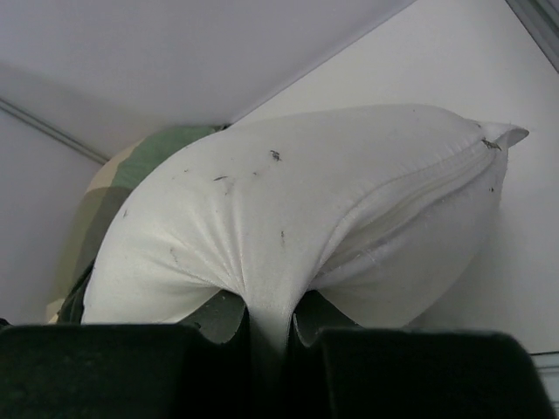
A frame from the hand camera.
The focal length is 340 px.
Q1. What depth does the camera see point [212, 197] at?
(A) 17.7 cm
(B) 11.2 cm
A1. B

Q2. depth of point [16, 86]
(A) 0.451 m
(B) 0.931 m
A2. B

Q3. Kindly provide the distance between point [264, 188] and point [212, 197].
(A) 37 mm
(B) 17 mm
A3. B

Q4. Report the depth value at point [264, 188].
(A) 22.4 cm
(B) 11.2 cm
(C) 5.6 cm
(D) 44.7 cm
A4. B

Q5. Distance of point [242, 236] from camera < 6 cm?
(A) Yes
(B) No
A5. B

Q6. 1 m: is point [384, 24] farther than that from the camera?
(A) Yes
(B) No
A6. B

